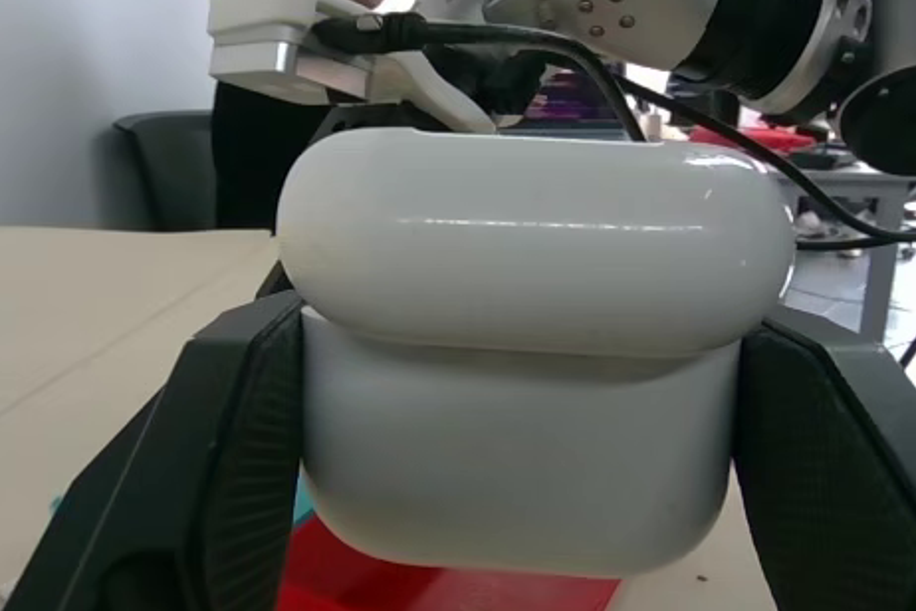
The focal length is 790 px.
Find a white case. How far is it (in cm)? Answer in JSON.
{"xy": [530, 366], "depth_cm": 8.5}
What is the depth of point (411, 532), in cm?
9.1
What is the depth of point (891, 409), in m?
0.07
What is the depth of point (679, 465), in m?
0.09
